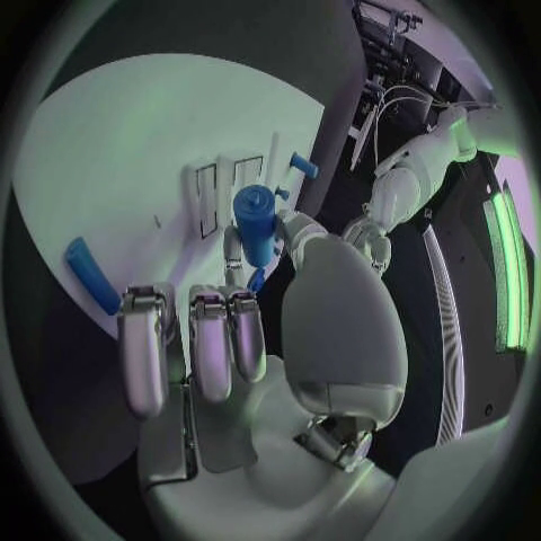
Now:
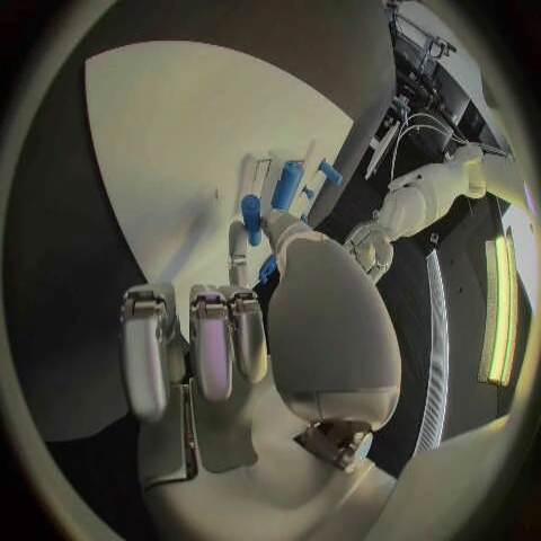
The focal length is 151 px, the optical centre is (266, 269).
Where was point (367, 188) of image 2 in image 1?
[353, 180]
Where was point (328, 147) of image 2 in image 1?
[298, 138]
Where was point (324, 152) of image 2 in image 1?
[293, 145]
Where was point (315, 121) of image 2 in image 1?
[272, 108]
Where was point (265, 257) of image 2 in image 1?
[247, 276]
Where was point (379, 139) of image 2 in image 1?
[358, 127]
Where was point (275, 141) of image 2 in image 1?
[220, 141]
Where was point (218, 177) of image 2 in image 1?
[150, 203]
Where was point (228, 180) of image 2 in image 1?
[165, 204]
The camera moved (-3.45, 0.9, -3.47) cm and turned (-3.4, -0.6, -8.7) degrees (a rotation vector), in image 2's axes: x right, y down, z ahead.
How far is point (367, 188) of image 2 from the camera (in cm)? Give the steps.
Same point in image 1: (353, 180)
Lens distortion: too large to triangulate
Depth: about 131.3 cm
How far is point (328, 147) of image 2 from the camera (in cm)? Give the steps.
Same point in image 1: (298, 138)
Lens distortion: too large to triangulate
Depth: about 23.3 cm
